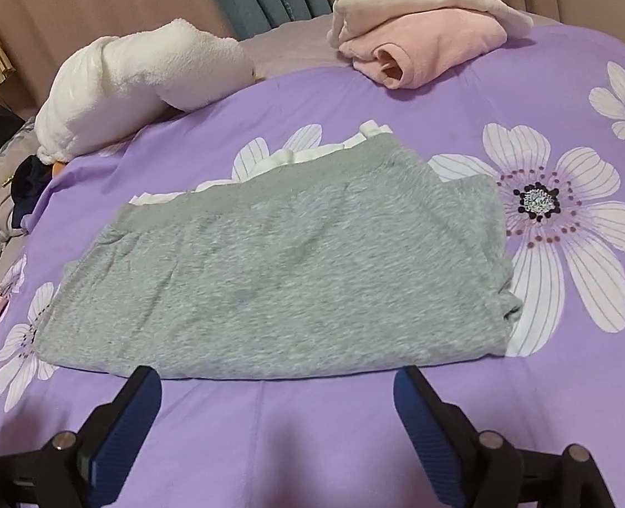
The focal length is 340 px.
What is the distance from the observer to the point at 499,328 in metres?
0.169

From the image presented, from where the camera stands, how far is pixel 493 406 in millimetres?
152

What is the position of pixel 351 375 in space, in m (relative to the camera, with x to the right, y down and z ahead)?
(0.024, 0.072, 0.194)

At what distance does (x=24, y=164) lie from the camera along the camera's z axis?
572 millimetres

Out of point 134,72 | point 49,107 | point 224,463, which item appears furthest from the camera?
point 49,107

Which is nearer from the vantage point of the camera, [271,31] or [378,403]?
[378,403]

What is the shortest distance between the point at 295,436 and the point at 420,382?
11.0cm

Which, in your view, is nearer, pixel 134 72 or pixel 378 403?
pixel 378 403

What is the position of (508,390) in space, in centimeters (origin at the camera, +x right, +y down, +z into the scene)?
(11.2, 7.3, 15.6)

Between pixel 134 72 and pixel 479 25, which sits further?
pixel 134 72

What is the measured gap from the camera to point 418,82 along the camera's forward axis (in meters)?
0.367

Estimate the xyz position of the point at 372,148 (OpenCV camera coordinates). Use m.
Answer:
(0.059, -0.101, 0.313)

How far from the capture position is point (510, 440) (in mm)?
137

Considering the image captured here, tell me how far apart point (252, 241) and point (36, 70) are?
1.665m

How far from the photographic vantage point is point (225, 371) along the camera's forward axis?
21.5 cm

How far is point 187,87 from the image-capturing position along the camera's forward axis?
0.441 meters

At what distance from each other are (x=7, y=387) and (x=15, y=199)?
1.730 ft

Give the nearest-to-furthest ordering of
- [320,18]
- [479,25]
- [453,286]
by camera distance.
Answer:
1. [453,286]
2. [479,25]
3. [320,18]

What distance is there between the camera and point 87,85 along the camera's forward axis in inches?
15.85

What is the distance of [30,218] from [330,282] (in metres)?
0.697

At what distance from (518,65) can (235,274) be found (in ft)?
1.503

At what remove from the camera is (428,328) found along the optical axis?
18.7 centimetres

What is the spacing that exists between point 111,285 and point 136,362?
0.419 feet
